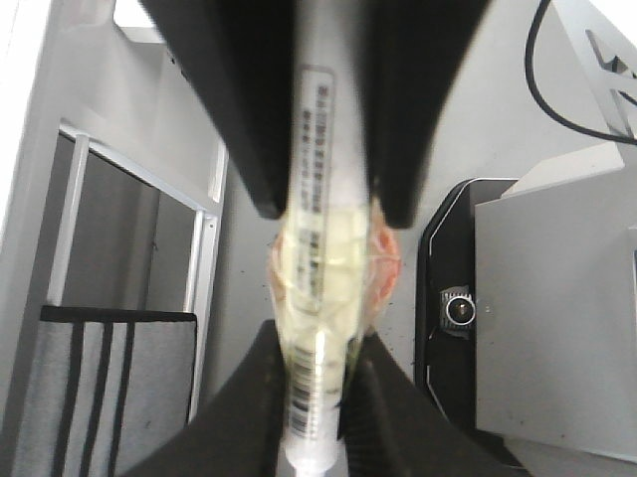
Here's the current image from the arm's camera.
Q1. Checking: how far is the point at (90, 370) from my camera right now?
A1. Depth: 15.7 in.

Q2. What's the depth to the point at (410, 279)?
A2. It's about 40.7 in away.

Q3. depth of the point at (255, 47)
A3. Maybe 2.6 in.

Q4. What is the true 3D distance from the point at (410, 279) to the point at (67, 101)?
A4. Straight line: 31.5 in.

